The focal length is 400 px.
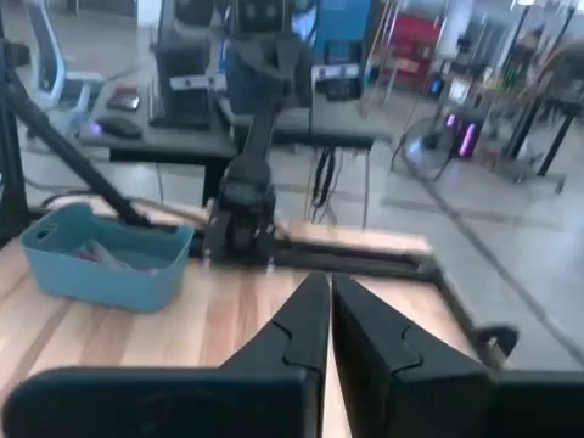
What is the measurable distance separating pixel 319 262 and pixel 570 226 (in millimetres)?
3471

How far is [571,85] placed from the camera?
3395 mm

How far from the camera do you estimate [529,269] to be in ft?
8.478

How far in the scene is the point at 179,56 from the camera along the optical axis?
1.163 feet

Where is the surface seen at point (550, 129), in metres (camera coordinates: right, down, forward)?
(2.743, -0.948, 4.207)

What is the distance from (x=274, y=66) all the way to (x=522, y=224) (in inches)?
134.32

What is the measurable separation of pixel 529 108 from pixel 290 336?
4.385 m

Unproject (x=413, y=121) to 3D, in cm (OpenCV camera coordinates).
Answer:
(127.5, -103.0, 421.0)

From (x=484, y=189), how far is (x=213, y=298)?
3.740m

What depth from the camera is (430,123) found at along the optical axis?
161.40 inches

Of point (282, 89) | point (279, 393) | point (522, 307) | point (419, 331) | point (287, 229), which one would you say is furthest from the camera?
point (522, 307)

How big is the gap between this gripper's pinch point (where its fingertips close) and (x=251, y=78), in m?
0.270

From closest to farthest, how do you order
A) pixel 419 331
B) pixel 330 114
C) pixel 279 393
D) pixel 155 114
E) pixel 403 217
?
pixel 279 393 → pixel 419 331 → pixel 155 114 → pixel 330 114 → pixel 403 217

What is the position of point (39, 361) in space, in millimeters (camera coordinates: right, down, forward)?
(-286, 162, 451)

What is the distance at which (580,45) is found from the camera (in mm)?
3252

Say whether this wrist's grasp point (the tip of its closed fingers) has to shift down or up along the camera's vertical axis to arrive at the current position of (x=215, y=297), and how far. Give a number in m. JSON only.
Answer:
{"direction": "down", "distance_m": 0.098}

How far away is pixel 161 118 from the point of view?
1040 mm

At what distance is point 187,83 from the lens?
14.41 inches

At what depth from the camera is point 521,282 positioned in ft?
7.891

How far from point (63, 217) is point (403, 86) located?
4422mm

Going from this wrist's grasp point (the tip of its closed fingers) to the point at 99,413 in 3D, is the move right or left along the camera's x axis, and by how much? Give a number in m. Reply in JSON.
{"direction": "left", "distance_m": 0.029}

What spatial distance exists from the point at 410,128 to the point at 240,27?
3997mm

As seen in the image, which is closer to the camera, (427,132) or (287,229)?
(287,229)

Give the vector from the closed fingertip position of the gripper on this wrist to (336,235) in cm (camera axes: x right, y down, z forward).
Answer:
(7.9, 1.4, 70.4)

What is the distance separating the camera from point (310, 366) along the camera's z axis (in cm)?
6.0

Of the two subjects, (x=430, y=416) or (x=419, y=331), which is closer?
(x=430, y=416)

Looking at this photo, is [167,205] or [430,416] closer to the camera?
[430,416]
